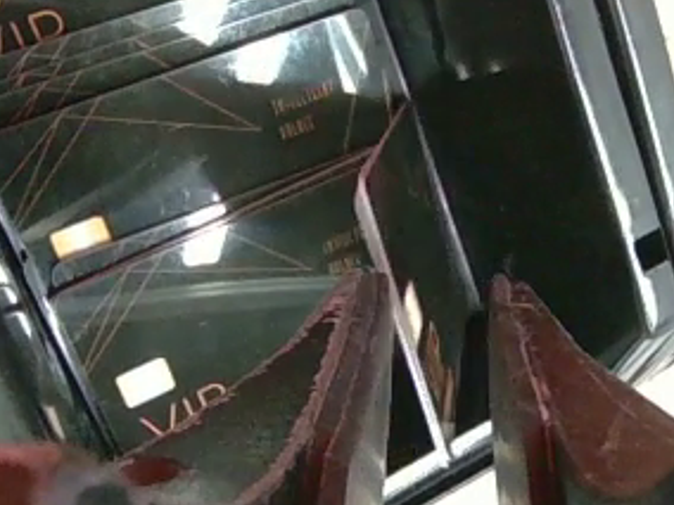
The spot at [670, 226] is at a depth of 7 inches.
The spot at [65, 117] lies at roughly 8 inches from the camera.
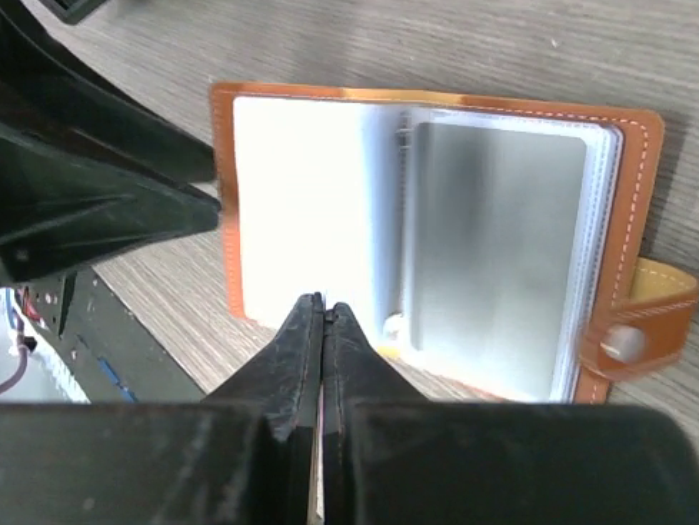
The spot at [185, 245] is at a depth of 13 inches.
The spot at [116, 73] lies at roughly 15 inches from the camera.
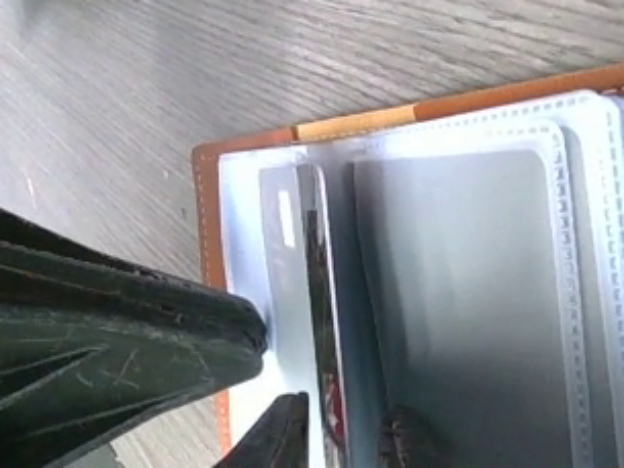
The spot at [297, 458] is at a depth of 4 inches.
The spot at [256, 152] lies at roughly 7 inches from the camera.
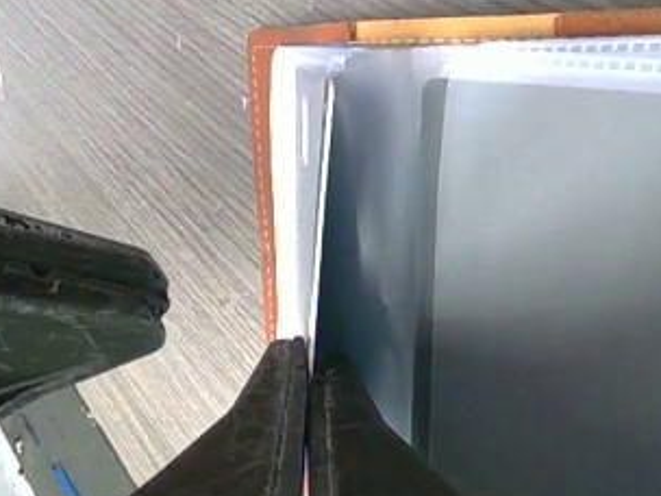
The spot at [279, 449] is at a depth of 4 inches.
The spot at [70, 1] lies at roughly 11 inches from the camera.
